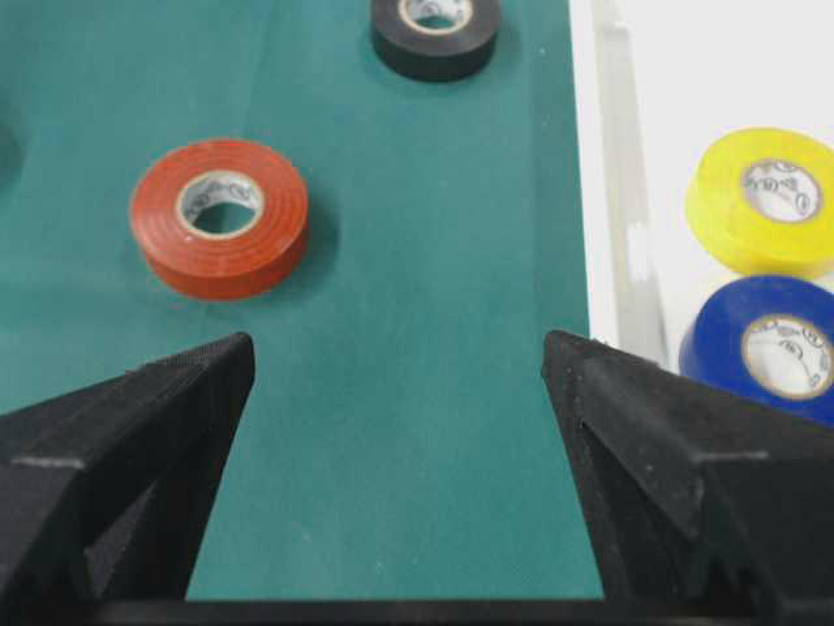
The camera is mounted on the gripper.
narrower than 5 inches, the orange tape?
Yes.
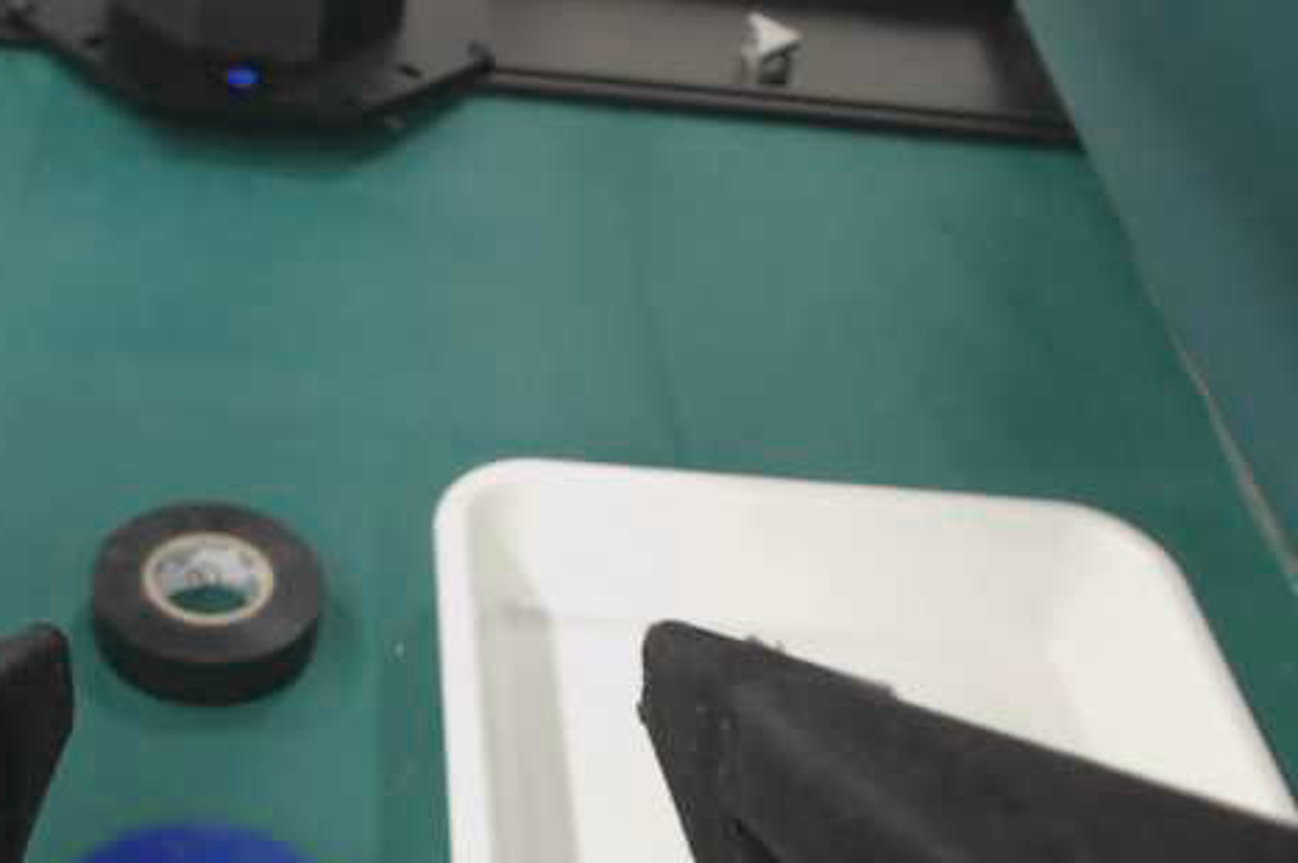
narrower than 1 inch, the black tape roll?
No.
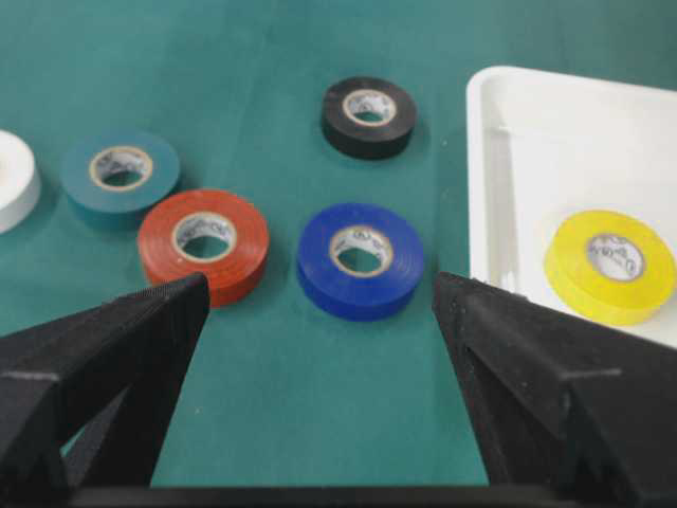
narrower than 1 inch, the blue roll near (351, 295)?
No.
